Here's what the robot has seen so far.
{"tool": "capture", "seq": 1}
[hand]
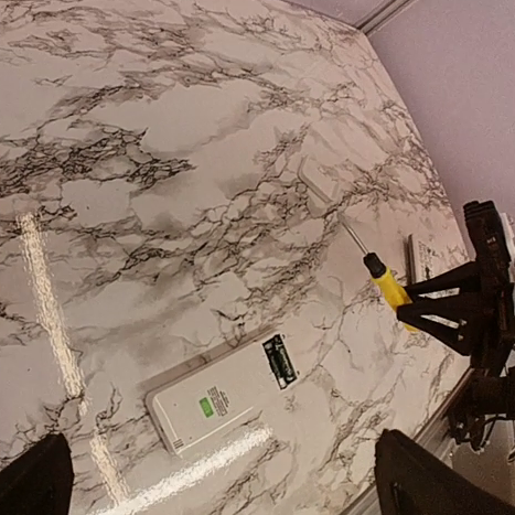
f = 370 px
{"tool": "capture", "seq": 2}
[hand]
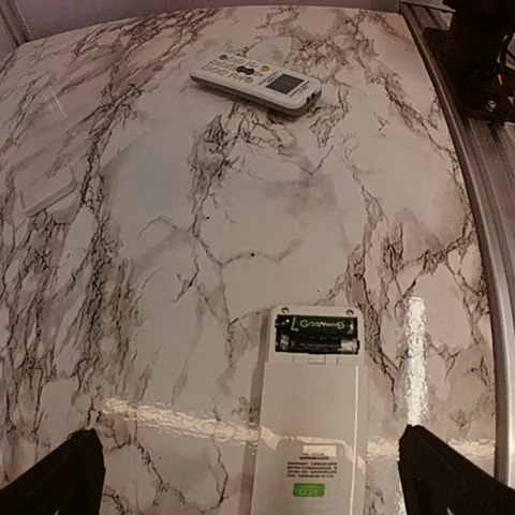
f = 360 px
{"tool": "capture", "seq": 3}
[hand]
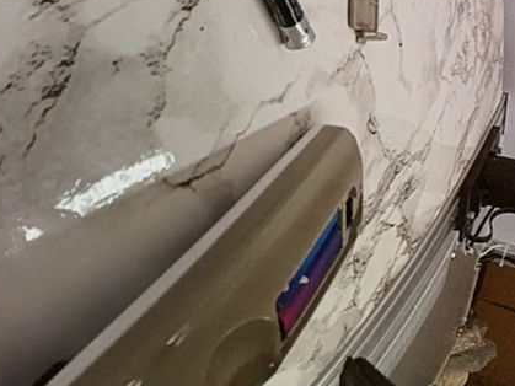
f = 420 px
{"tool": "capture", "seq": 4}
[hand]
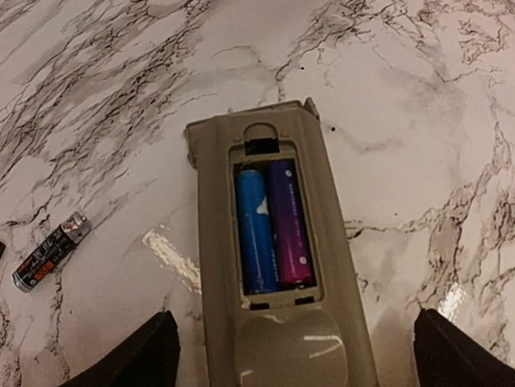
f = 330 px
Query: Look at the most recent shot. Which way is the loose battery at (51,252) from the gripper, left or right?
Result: That's left.
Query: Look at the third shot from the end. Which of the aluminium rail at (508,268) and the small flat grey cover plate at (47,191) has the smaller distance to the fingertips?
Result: closer: the aluminium rail
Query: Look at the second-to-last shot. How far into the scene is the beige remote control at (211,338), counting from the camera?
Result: The depth is 8.3 cm.
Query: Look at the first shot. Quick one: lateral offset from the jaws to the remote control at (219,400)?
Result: Close to 0.2 cm left.
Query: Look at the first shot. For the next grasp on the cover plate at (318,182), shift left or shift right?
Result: Right, no doubt.
